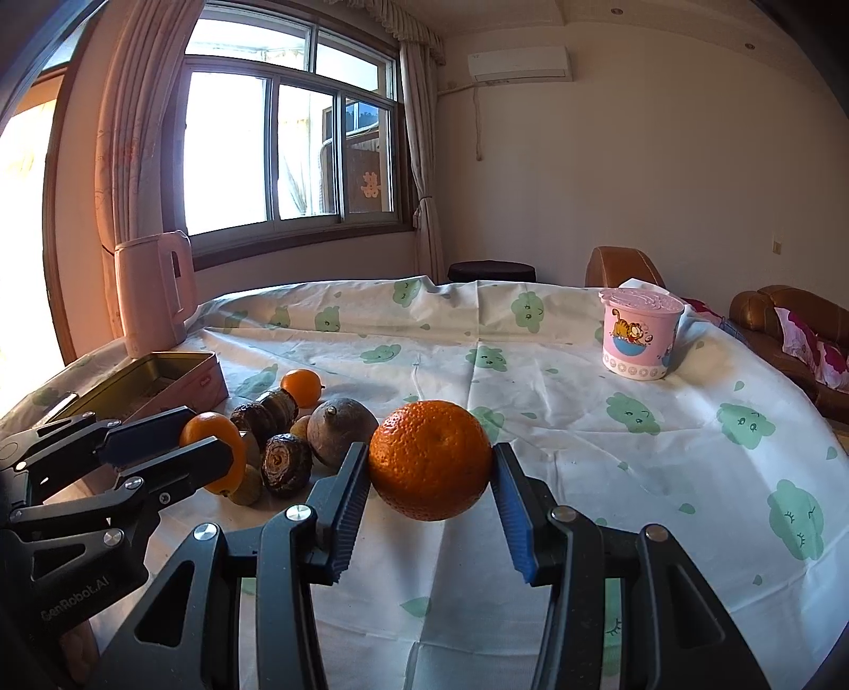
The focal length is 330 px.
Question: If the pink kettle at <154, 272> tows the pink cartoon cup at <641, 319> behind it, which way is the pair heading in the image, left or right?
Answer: left

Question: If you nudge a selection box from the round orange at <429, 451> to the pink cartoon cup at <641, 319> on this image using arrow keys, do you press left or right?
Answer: right

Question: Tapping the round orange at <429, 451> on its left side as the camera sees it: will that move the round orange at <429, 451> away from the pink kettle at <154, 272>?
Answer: yes

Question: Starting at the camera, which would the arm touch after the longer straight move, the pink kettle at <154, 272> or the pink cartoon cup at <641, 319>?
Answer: the pink kettle

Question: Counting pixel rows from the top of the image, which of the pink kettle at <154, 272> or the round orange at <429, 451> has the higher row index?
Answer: the round orange

